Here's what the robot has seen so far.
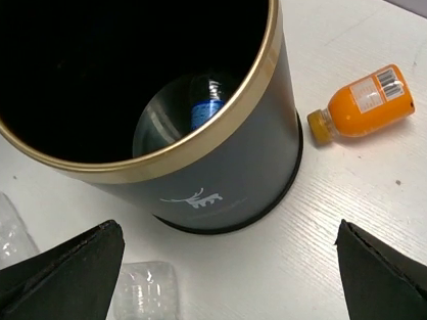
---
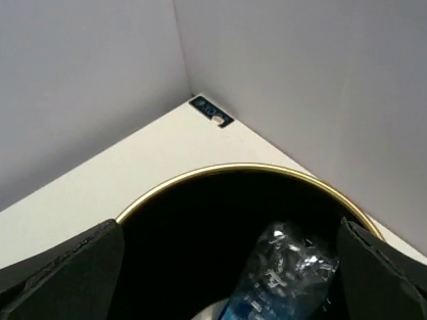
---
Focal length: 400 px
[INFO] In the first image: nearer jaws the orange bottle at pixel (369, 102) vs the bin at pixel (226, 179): the bin
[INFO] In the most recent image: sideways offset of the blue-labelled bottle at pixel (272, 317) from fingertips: right 29 millimeters
